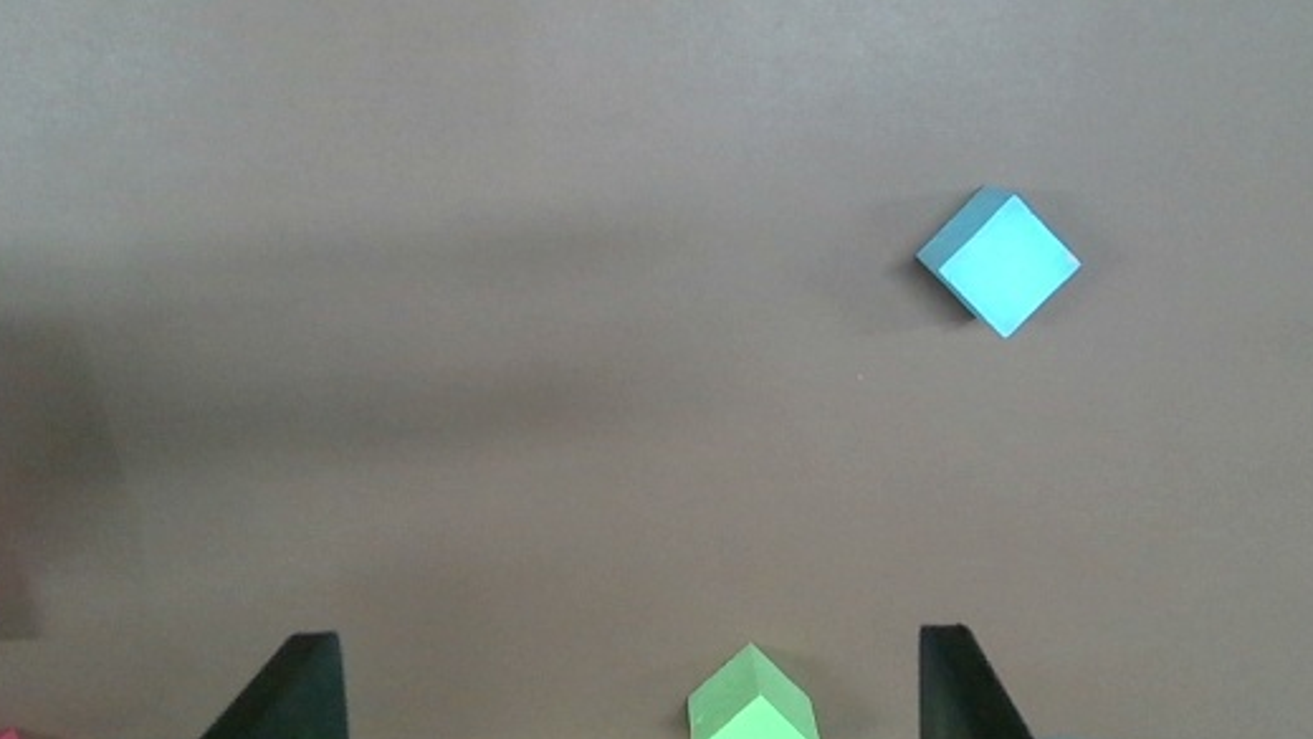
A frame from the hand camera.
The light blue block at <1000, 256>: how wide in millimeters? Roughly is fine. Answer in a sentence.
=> That'd be about 74mm.
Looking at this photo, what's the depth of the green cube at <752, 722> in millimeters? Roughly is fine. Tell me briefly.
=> Looks like 609mm.
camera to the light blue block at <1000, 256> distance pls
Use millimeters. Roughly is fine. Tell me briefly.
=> Looks like 555mm.
